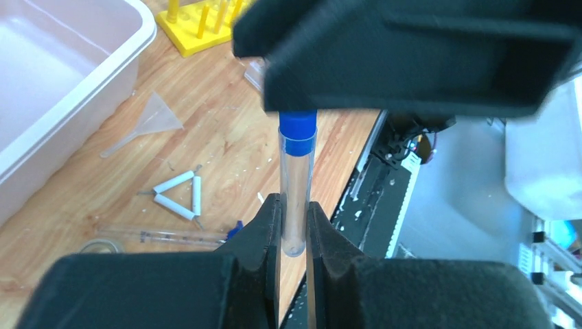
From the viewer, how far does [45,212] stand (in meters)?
0.331

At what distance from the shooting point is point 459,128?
0.729m

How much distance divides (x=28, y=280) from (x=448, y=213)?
67.7 cm

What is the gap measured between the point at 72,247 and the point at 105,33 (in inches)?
9.82

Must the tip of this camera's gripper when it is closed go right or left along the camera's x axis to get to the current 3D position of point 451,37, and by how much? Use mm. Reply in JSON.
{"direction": "right", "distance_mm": 42}

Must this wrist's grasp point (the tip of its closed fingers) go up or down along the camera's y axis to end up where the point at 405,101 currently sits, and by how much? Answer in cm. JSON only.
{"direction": "up", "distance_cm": 3.7}

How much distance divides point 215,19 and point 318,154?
0.289m

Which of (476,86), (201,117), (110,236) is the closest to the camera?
(476,86)

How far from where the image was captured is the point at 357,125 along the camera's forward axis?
1.920 ft

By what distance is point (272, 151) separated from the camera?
0.484 m

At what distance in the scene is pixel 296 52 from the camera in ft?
0.224

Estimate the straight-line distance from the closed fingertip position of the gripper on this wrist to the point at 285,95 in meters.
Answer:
0.085

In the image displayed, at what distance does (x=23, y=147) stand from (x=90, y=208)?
151 millimetres

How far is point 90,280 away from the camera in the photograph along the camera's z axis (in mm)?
32

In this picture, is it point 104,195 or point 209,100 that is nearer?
point 104,195

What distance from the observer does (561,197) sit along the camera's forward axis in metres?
0.661

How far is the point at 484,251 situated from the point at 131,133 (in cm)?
70.2

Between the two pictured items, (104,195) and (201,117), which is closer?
(104,195)

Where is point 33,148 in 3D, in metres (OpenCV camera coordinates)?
(-0.204, -0.015, 0.227)

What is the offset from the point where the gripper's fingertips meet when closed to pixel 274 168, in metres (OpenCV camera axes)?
(-0.035, -0.017, 0.327)

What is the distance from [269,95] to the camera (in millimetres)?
72

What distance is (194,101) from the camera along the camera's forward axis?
451 millimetres

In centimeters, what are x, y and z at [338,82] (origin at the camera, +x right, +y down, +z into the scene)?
(1.1, -2.2, 7.5)

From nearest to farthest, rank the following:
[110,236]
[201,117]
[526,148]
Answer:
[110,236] → [201,117] → [526,148]

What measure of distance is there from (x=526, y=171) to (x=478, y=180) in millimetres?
116

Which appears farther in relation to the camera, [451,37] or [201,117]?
[201,117]

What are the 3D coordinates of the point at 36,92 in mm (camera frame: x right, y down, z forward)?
(-321, -93, 362)
